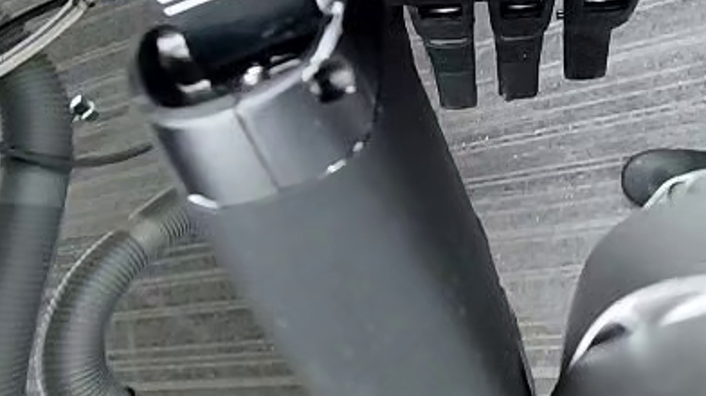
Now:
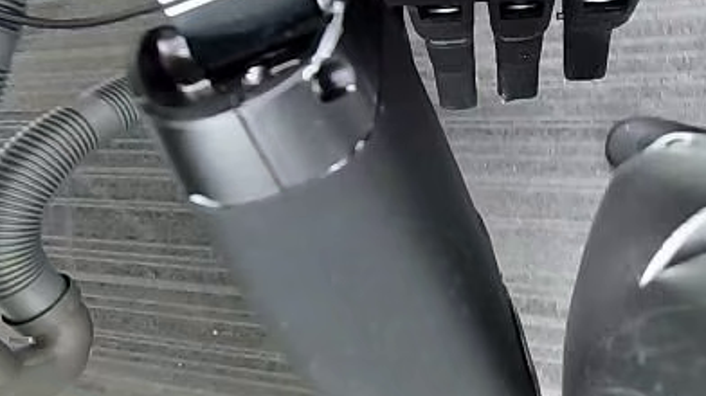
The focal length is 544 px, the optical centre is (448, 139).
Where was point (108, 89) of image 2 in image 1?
[152, 208]
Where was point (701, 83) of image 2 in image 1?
[701, 108]
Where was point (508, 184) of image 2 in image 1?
[534, 235]
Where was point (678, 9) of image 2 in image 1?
[664, 43]
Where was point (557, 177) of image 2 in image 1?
[581, 221]
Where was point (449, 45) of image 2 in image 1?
on the gripper
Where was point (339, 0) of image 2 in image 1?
on the gripper
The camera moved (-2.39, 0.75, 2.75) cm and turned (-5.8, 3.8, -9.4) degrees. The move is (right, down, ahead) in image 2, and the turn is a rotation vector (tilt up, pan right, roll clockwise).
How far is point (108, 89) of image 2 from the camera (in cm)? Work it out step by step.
Same point in image 1: (152, 208)
Lens distortion: small
Corrected for the turn = (152, 208) rotated by (5.8, -3.8, 9.4) degrees = (101, 100)
Shift in y = 100 - 89 = 11 px
Pixels from centre = 100 - 139 = -39 px
Depth = (focal length · move down - pixels from centre · move ahead) / shift = (544 · 0.75 - (-39) · 2.75) / 11 = (408 - (-107.25)) / 11 = 515.25 / 11 = 46.8 cm
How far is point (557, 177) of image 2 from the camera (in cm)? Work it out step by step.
Same point in image 1: (581, 221)
Lens distortion: small
Corrected for the turn = (581, 221) rotated by (5.8, -3.8, 9.4) degrees = (532, 182)
Shift in x = 532 - 557 = -25 px
Pixels from centre = 532 - 448 = 84 px
Depth = (focal length · move right - pixels from centre · move ahead) / shift = (544 · (-2.39) - 84 · 2.75) / (-25) = (-1300.16 - 231) / (-25) = -1531.16 / (-25) = 61.2 cm
